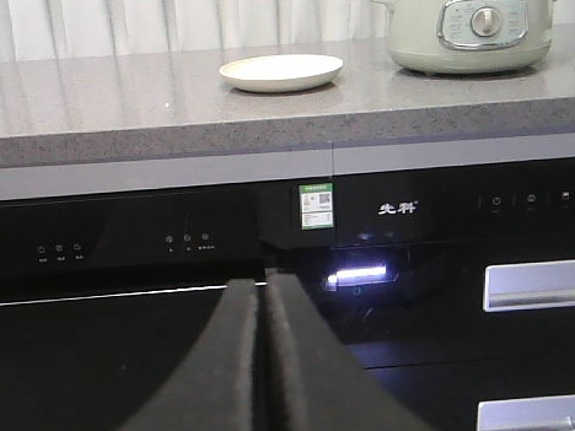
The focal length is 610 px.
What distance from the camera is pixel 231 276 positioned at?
87.1 cm

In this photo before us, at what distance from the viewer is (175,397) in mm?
78

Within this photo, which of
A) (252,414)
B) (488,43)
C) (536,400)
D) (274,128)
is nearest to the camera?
(252,414)

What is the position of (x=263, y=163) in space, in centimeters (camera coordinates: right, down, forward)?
(-3.2, -6.8, 80.5)

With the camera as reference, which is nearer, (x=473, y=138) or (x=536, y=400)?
(x=473, y=138)

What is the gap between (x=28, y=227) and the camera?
0.814 meters

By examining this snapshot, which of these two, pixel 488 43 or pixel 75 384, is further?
pixel 75 384

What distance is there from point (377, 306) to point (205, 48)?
0.745m

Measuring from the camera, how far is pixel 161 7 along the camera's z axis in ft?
4.300

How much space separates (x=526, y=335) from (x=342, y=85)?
1.516ft

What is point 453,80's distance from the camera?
89.6cm

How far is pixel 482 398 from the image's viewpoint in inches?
38.97

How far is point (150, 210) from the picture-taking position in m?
0.820

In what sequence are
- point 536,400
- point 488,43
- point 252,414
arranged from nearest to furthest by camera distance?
point 252,414 → point 488,43 → point 536,400

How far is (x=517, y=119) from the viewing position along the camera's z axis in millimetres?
793

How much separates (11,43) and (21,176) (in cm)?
69.8

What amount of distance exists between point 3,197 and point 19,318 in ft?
0.585

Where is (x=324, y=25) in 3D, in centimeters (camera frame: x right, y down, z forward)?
(8.5, -42.9, 135.3)

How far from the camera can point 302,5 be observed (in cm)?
131.8

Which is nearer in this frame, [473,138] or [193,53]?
[473,138]

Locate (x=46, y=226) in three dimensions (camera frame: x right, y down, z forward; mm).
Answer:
(-326, 15, 816)

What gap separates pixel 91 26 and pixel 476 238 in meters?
0.941

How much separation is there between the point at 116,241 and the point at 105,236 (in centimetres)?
1.6
